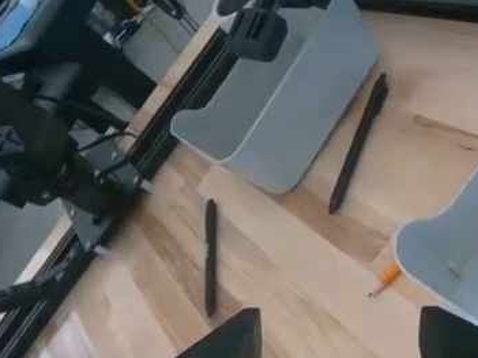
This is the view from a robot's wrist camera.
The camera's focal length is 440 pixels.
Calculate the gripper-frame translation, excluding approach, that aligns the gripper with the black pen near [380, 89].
right: 0.064 m, up: 0.049 m
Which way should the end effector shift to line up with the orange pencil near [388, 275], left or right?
right
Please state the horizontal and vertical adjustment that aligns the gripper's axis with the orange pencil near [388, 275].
right: 0.055 m, down: 0.078 m
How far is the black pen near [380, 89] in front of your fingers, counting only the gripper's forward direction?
0.334 m
